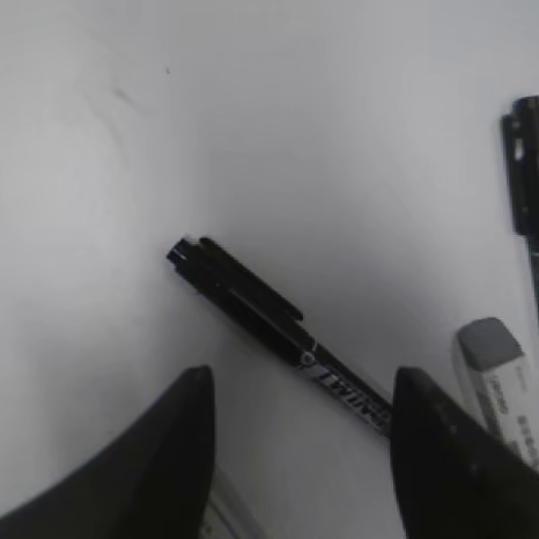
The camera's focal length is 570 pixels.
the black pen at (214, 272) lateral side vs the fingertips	left
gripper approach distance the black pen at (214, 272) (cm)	5.3
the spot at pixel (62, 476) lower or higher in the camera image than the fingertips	lower
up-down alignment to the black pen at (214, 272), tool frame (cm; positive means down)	-0.9
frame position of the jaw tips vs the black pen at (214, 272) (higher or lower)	lower
